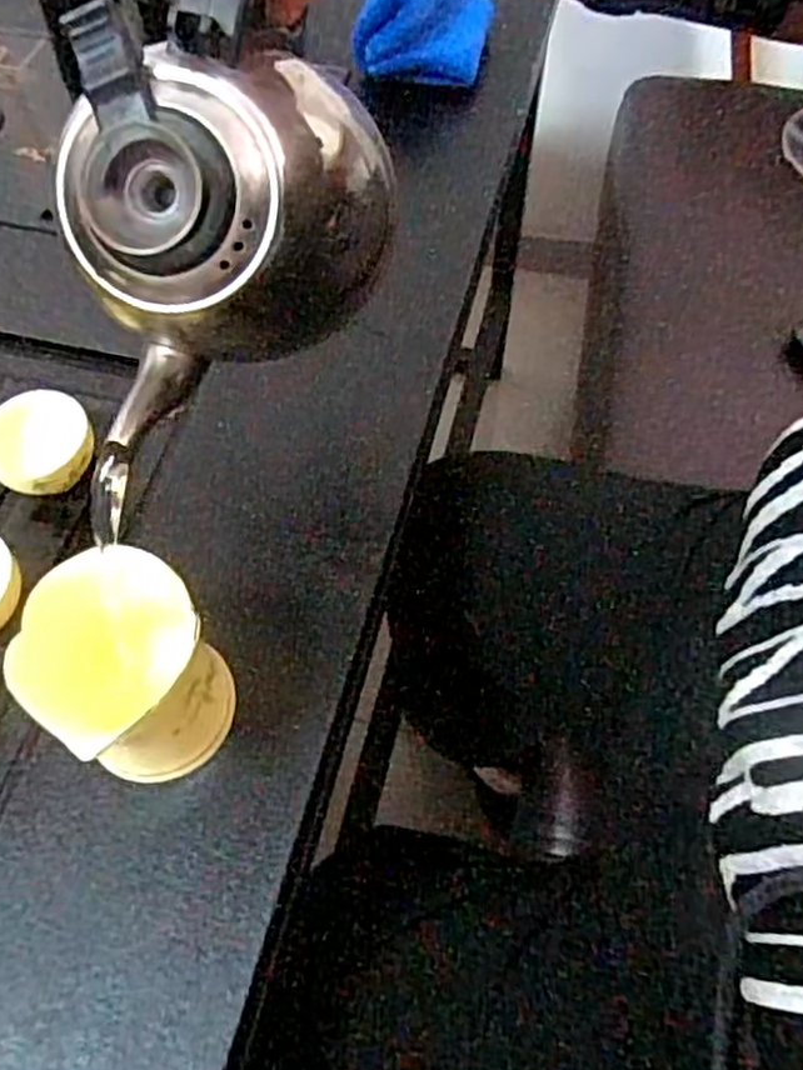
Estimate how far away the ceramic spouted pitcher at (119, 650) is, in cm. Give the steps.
Edge pixels: (126, 545), (126, 781)
Actual span ≈ 10.7 cm
Span in pixels = 781 - 545 = 236 px
Focal length ≈ 870 px
Depth = focal length * actual span / span in pixels = 870 * 10.7 / 236 = 39.4 cm
